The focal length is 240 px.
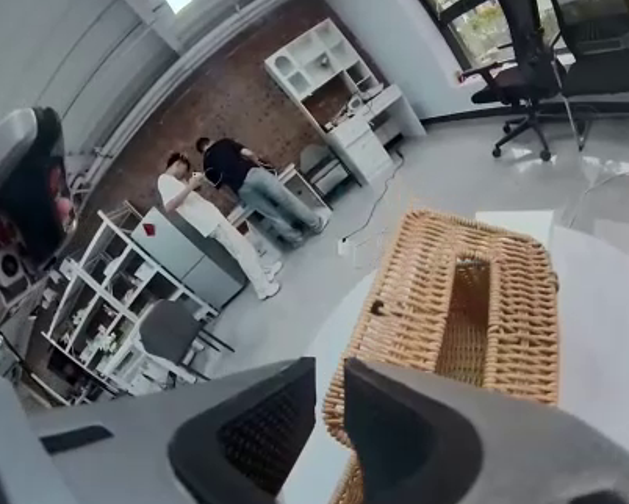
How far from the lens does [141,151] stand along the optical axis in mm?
2690

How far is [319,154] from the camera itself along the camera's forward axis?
300.4 centimetres

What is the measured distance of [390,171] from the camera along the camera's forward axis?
253.2 cm

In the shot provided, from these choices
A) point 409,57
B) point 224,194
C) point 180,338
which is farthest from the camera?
point 224,194

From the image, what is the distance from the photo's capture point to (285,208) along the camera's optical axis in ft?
8.412

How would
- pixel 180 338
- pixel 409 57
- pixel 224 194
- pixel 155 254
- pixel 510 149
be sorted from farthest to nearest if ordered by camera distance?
1. pixel 224 194
2. pixel 155 254
3. pixel 409 57
4. pixel 180 338
5. pixel 510 149

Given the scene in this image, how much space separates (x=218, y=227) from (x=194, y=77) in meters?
2.104

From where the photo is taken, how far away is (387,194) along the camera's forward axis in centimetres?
217.4

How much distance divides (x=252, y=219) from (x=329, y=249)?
129.0 centimetres

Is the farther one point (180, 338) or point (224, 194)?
point (224, 194)

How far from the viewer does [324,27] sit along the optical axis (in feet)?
7.326

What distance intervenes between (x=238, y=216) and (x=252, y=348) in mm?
1582

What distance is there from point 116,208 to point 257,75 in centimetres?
273.6

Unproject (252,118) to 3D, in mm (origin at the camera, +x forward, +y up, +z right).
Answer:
(2809, 1743, -823)

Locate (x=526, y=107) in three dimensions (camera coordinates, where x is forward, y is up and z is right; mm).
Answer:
(1096, 982, 1425)

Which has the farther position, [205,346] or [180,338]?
[205,346]

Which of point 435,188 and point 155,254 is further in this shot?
point 155,254

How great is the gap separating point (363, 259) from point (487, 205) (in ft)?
2.975

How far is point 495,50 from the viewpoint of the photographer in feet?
4.806

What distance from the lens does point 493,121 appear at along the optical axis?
1708 millimetres

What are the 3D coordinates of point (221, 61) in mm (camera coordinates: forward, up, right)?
(2440, 2417, -1222)

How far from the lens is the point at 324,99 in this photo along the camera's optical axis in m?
2.784

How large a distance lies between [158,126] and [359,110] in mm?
2574
